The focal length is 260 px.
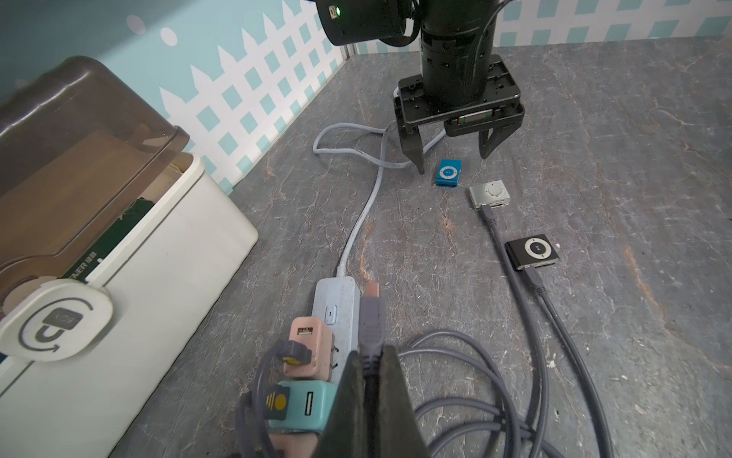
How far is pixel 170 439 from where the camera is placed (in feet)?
0.818

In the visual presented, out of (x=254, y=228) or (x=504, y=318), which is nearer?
(x=504, y=318)

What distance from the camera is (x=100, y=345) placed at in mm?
218

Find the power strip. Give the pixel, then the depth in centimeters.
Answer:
(336, 305), 25.6 centimeters

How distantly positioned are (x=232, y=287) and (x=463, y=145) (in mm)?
374

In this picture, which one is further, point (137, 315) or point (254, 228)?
point (254, 228)

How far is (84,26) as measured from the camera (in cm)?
30.5

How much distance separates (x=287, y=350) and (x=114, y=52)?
1.406ft

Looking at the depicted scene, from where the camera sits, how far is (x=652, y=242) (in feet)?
0.805

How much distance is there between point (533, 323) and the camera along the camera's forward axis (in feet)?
0.743

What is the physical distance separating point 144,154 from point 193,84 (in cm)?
25.4

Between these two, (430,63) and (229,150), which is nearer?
(430,63)

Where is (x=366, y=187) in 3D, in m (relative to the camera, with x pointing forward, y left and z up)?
(0.381, 0.004, 0.048)

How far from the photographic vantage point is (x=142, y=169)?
0.224 m

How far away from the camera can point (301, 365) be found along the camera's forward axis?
186mm

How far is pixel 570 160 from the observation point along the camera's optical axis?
12.68 inches

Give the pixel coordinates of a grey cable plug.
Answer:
(372, 313)

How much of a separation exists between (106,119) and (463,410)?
0.365m

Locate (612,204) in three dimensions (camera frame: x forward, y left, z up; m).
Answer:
(0.277, -0.262, 0.017)
